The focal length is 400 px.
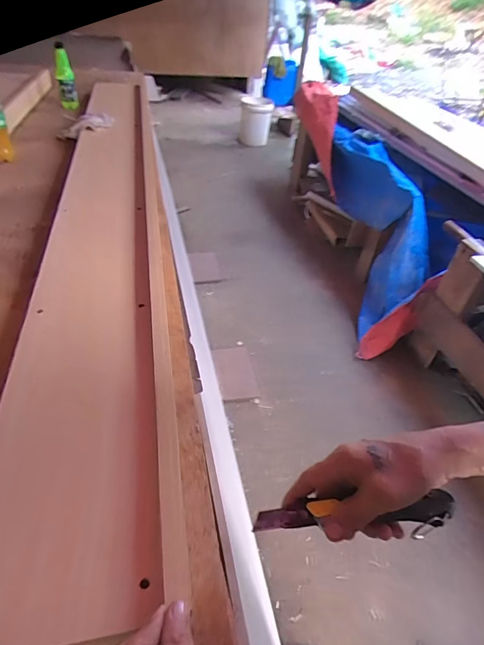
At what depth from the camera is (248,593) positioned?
108.6cm

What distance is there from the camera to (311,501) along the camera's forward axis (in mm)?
365

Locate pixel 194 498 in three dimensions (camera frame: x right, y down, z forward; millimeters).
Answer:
(-52, 193, 434)

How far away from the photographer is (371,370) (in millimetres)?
1767

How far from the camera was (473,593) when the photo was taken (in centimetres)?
114.7

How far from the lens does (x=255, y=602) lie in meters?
1.073

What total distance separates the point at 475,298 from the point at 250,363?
3.190ft

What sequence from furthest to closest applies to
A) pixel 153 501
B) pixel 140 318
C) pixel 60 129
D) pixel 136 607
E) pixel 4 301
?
pixel 60 129, pixel 4 301, pixel 140 318, pixel 153 501, pixel 136 607

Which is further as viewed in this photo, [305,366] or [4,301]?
[305,366]

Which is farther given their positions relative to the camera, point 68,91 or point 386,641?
point 68,91

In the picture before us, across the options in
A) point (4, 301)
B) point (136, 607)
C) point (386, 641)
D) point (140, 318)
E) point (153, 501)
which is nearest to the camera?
point (136, 607)

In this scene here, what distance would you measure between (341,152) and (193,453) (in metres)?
2.087

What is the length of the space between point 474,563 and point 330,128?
227.0 cm

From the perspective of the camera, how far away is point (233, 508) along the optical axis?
124.6cm

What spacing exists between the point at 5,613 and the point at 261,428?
1225mm

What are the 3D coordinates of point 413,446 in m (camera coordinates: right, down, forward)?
(0.145, 0.105, 0.335)

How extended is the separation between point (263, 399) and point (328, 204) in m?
1.753

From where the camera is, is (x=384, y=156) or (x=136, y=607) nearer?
(x=136, y=607)

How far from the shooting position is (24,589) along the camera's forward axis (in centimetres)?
34.3

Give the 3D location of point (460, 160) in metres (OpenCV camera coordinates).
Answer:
(1.029, -0.761, 1.859)

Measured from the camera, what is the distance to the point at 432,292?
1.693 metres

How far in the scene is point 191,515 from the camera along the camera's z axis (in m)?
0.420

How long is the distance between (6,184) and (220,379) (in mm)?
1001
